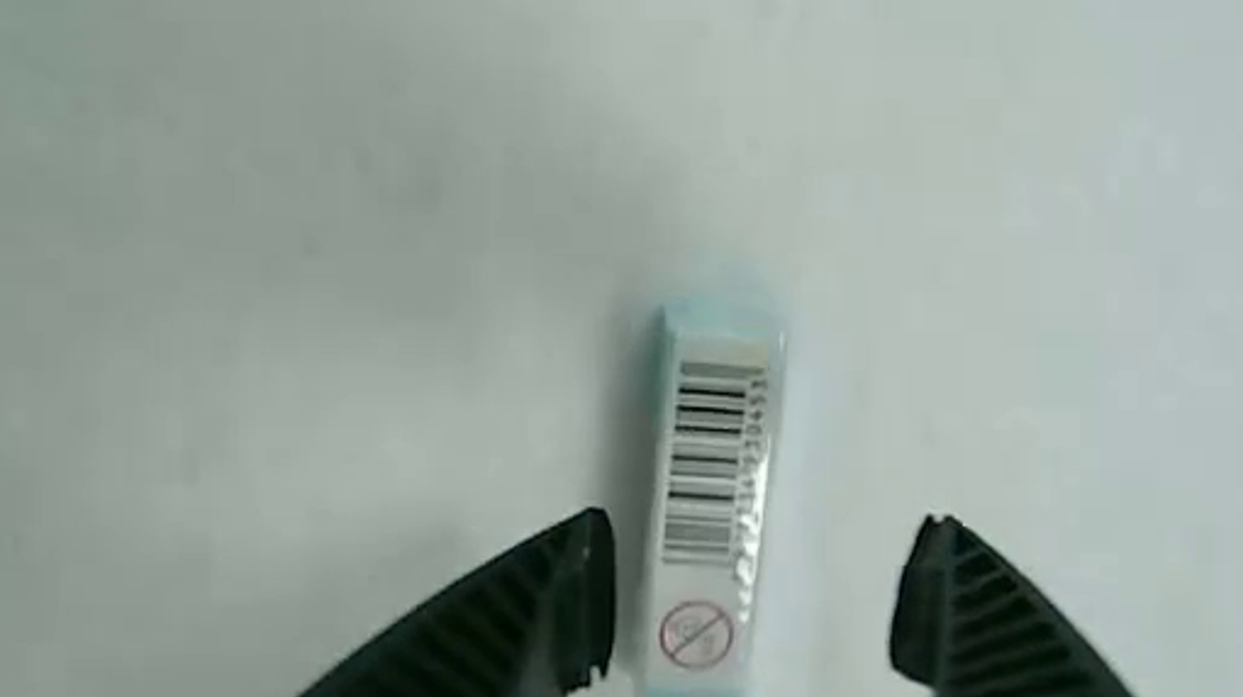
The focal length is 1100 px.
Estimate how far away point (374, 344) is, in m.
0.166
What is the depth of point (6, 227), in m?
0.161
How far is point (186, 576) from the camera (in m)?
0.178
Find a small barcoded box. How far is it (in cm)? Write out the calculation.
Position in the image: (705, 520)
Edges: (649, 518), (763, 524)
Size in the image = √((763 − 649)² + (524 − 518)²) = 114 px
Real size ≈ 1.7 cm
Depth = focal length × real size ÷ size in the image = 1100 × 1.7 ÷ 114 = 16.4 cm
